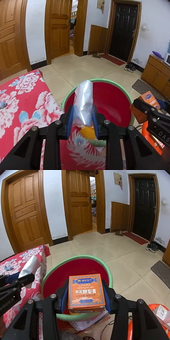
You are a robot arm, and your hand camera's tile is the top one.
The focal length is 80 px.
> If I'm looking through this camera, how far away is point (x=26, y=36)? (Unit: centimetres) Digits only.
90
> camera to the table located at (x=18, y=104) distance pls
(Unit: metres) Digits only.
0.18
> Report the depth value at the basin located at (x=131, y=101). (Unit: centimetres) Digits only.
24
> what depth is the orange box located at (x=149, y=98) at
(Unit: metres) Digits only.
0.12
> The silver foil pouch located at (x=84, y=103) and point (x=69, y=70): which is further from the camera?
point (x=69, y=70)
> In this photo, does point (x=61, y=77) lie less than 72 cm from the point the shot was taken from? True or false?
False.
